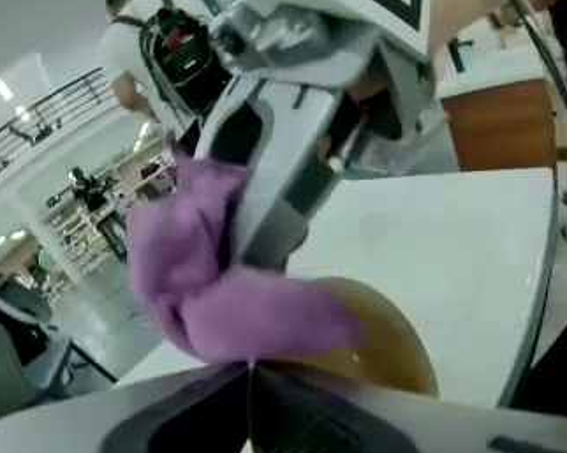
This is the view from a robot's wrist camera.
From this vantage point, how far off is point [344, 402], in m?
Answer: 0.071 meters
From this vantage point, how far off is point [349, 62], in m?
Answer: 0.094 meters
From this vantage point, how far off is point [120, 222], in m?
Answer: 3.616 meters
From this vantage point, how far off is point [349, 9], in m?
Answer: 0.086 meters
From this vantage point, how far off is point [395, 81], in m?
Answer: 0.104 meters
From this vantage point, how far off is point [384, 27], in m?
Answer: 0.090 meters
